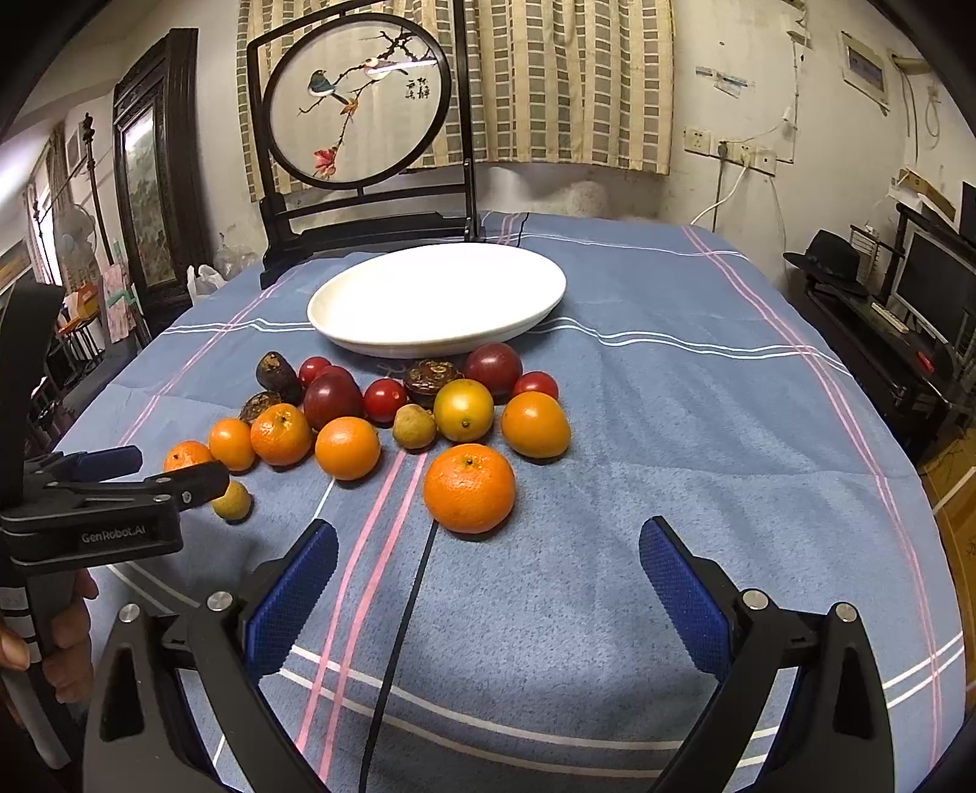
Q1. How wide is the orange at pixel (469,485) from the gripper's point of view?
A1. 4.3 centimeters

Q2. What's the range from the camera to the red tomato at pixel (534,381)?
A2. 23.8 centimeters

